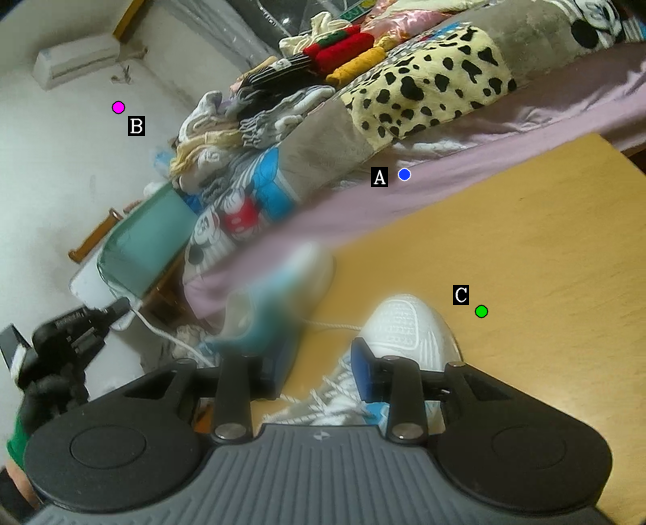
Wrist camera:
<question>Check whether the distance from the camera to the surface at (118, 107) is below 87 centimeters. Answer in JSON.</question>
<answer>{"estimate": false}</answer>
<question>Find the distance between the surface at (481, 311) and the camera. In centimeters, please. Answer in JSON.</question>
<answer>{"estimate_cm": 26.6}</answer>
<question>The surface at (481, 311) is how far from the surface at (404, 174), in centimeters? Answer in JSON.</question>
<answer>{"estimate_cm": 31.5}</answer>
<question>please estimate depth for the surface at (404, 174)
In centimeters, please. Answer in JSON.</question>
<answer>{"estimate_cm": 49.8}</answer>
